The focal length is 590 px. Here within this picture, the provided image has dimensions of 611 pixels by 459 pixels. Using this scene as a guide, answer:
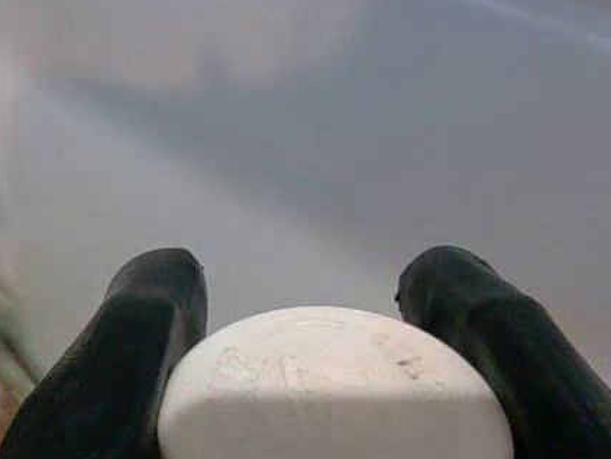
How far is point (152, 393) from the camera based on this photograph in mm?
61

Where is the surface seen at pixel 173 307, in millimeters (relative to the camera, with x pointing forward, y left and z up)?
(74, 17, -10)

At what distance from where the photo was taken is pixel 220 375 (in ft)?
0.21

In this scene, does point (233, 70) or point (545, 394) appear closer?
point (545, 394)

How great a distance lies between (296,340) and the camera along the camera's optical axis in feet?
0.23

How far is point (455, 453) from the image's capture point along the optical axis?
0.06m

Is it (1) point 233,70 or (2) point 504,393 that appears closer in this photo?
(2) point 504,393

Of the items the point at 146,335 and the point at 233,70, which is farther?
the point at 233,70

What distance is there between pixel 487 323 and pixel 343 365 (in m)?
0.02

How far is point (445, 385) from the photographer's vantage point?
67 millimetres

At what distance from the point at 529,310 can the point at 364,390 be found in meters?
0.02

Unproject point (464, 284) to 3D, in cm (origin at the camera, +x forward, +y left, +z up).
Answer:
(8.3, -2.2, -0.8)

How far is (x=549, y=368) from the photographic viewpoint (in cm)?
6.5

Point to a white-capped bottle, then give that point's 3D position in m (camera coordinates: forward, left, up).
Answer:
[335,430], at (0.061, -0.003, -0.021)

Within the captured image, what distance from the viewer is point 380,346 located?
0.235 ft

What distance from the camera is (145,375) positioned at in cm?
6.2
